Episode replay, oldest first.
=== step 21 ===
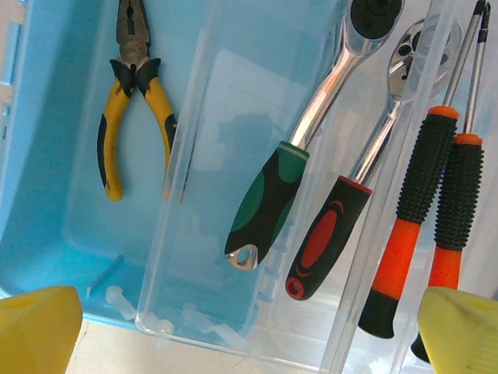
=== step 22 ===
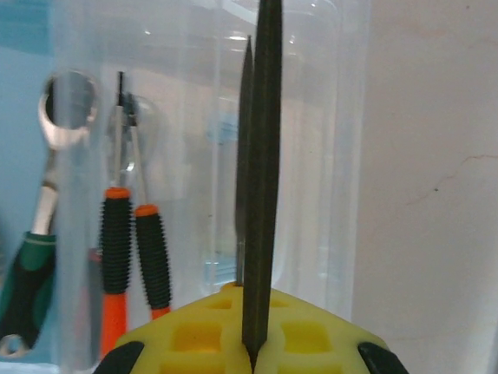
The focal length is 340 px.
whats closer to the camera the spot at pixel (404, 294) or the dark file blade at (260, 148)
The dark file blade at (260, 148).
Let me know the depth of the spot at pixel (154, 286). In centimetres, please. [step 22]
About 15.1cm.
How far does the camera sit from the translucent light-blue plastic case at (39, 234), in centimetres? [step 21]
About 22.2cm.
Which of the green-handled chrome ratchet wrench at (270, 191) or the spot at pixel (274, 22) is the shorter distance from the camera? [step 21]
The green-handled chrome ratchet wrench at (270, 191).
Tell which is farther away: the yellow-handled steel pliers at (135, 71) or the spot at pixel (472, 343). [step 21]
The yellow-handled steel pliers at (135, 71).
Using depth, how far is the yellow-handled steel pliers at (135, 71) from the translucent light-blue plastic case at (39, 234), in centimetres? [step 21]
About 12.5cm.
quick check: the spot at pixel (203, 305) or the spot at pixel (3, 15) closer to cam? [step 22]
The spot at pixel (203, 305).
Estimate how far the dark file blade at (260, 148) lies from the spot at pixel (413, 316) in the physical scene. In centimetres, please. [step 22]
About 29.4cm.
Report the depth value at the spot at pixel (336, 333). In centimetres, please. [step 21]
About 14.4cm.
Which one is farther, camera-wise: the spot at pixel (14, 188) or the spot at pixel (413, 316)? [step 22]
The spot at pixel (413, 316).
